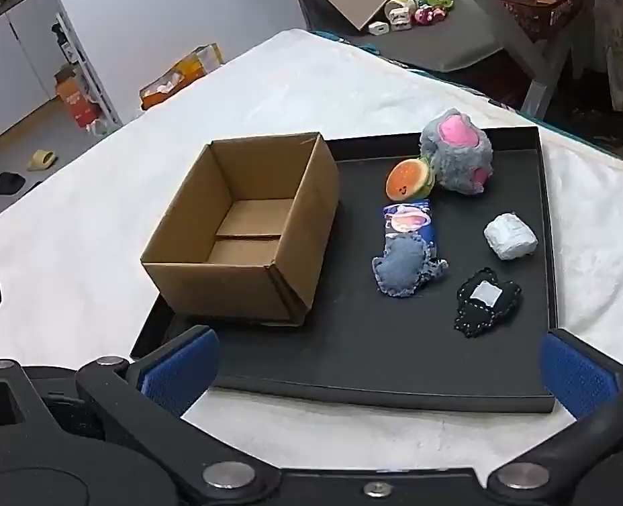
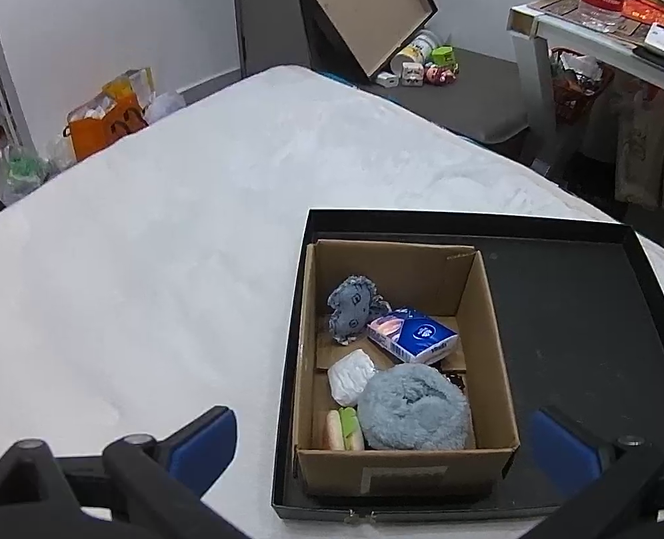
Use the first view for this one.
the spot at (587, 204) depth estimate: 47.9 cm
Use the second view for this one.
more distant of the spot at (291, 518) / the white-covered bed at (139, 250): The white-covered bed at (139, 250)
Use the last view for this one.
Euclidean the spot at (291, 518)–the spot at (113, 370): 24.5 cm
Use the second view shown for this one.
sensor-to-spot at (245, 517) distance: 37.2 cm
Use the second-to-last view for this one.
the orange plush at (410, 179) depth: 54.9 cm
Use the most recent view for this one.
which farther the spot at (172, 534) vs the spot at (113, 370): The spot at (113, 370)
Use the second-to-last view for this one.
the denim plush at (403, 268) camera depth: 48.4 cm
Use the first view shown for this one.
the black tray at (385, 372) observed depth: 44.2 cm
